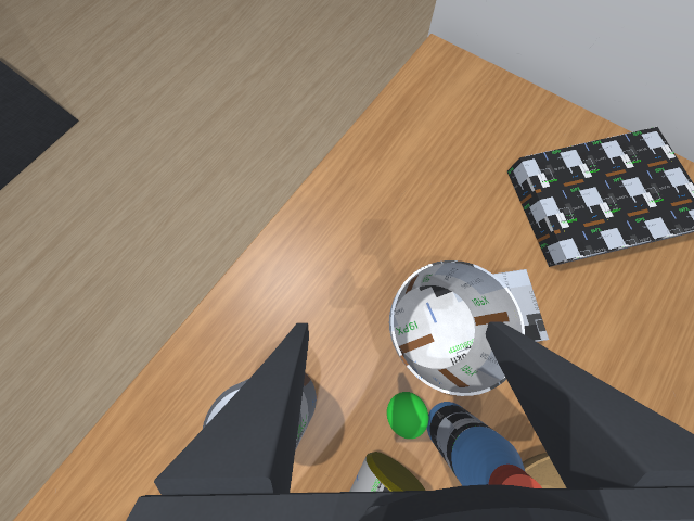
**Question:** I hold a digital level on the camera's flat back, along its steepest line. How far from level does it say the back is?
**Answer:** 15 deg

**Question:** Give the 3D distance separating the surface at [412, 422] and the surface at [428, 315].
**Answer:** 0.116 m

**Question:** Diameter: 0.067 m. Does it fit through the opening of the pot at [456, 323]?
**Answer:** Yes

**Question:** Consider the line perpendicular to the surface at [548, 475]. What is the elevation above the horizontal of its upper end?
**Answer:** 55 deg

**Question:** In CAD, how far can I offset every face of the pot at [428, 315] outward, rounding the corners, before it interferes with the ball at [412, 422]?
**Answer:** 0.023 m

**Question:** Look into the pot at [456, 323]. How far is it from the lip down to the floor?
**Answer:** 0.077 m

